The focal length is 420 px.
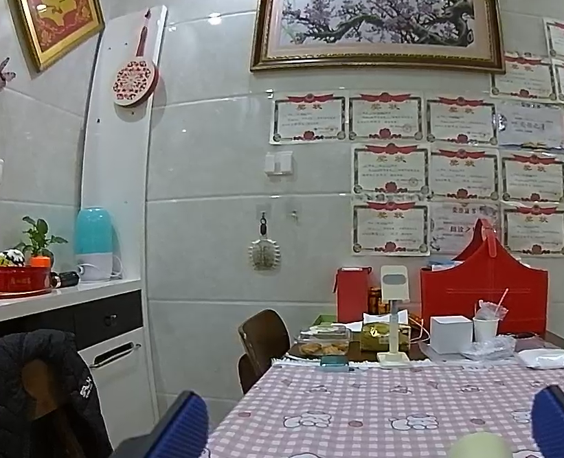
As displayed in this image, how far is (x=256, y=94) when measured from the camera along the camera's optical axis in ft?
5.278

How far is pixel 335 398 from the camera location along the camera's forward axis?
0.742 meters

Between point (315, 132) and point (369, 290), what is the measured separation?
62.0cm

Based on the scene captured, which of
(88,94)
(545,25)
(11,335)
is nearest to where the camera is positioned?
(11,335)

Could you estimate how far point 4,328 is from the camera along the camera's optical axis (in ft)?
3.086

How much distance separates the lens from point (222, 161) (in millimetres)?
1626

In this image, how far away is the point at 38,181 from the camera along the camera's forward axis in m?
1.477

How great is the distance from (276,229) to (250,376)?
65.9cm

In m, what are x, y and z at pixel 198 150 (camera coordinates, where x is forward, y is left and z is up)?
(1.651, 0.339, 0.315)

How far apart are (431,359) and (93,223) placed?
132.3 cm

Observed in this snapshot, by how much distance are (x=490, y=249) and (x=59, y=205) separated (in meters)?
1.635

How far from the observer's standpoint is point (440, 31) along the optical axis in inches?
56.80

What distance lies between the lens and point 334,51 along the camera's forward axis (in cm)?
153.4

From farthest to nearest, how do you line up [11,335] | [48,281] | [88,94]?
1. [88,94]
2. [48,281]
3. [11,335]

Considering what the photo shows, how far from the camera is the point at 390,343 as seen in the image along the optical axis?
967mm

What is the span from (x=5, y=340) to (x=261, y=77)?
50.22 inches

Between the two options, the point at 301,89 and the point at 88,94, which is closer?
the point at 301,89

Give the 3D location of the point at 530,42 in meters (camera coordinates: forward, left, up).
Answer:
(1.371, -0.944, 0.788)

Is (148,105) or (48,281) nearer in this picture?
(48,281)

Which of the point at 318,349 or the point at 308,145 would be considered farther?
the point at 308,145

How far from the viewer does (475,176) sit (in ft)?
4.618

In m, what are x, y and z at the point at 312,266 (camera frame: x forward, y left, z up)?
(1.527, -0.111, -0.134)

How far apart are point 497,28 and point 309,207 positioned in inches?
40.84
